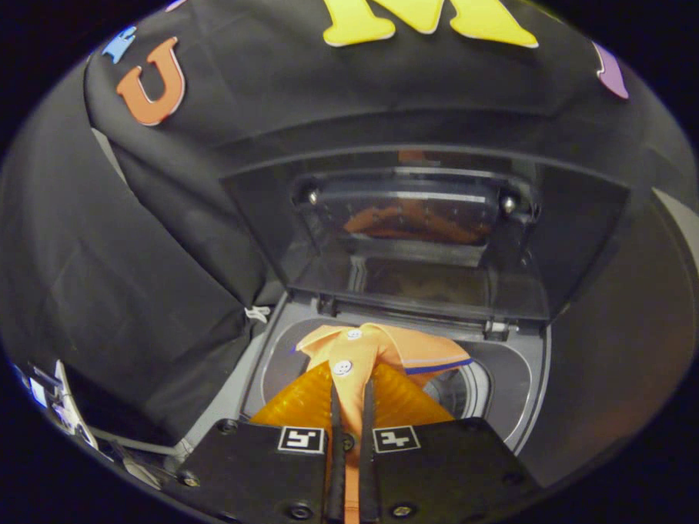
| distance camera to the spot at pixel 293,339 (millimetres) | 307 |
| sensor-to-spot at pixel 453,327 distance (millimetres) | 266 |
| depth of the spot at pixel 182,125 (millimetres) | 408 |
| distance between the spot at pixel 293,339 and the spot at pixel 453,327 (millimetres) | 203 |
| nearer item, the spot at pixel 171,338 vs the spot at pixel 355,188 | spot at pixel 355,188 |
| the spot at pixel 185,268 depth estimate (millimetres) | 823 |
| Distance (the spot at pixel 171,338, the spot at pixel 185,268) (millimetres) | 383 |
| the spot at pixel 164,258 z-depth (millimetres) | 735 |
